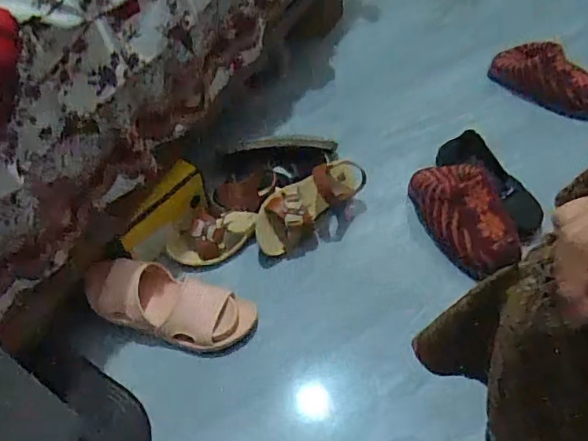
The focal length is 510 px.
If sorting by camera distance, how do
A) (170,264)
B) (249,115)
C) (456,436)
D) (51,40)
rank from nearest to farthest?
(51,40), (456,436), (170,264), (249,115)

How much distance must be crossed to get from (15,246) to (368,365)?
49.1 centimetres

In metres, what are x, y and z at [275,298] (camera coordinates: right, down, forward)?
(-0.030, 0.123, 0.805)

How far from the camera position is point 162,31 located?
675 millimetres

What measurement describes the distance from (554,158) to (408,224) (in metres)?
0.326

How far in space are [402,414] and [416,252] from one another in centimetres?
29.2

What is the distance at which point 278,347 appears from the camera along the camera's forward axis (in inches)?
29.91

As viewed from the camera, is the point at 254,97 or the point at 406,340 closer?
the point at 406,340

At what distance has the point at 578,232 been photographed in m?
0.281

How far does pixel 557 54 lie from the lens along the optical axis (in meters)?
1.024

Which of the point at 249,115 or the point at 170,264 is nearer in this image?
the point at 170,264

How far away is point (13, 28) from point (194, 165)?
389 millimetres

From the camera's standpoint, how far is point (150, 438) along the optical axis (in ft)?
2.274

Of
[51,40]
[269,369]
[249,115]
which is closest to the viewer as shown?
[51,40]

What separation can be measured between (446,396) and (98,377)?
47.8cm

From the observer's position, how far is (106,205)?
73.4 cm

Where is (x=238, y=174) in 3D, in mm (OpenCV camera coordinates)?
(-102, -85, 927)

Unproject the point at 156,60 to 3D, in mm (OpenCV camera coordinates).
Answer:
(-183, -213, 670)

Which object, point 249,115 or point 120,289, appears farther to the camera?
point 249,115

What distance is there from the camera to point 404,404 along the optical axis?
698mm

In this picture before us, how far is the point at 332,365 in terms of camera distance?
0.745 m

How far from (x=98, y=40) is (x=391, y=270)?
56.0 centimetres

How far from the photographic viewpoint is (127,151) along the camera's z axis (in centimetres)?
70.8
